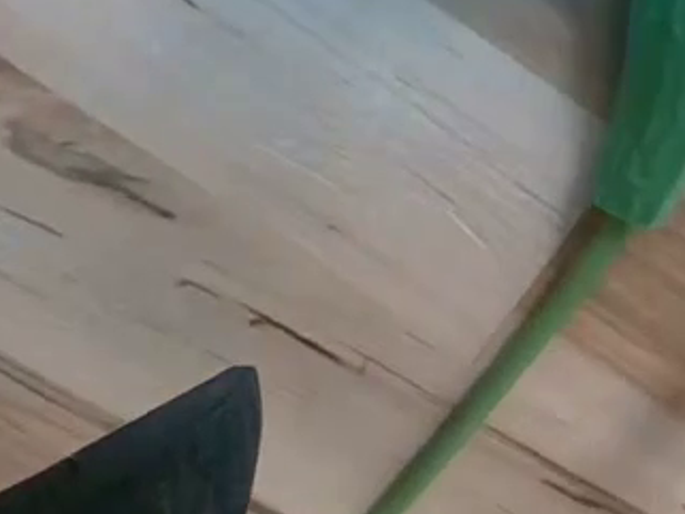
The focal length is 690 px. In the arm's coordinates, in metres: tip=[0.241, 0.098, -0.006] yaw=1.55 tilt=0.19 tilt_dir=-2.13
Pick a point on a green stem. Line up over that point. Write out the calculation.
Green stem: pixel (442, 448)
Going straight down, the gripper lands at: (502, 377)
Error right in the picture ~ -0.011 m
Error up in the picture ~ -0.013 m
Picture right, in the arm's axes = (cos(yaw), sin(yaw)) = (cos(1.55), sin(1.55)) = (0.021, 1.000)
Picture up, in the arm's axes = (-sin(yaw), cos(yaw)) = (-1.000, 0.021)
Move = error right * picture right + error up * picture up = -0.011 * (0.021, 1.000) + (-0.013) * (-1.000, 0.021) = (0.013, -0.011) m
New position = tip + move = (0.241, 0.098) + (0.013, -0.011) = (0.254, 0.087) m
Distance to move = sqrt(0.013**2 + (-0.011)**2) = 0.017 m
Already lined up (within 0.02 m)? 0.017 < 0.02, so yes
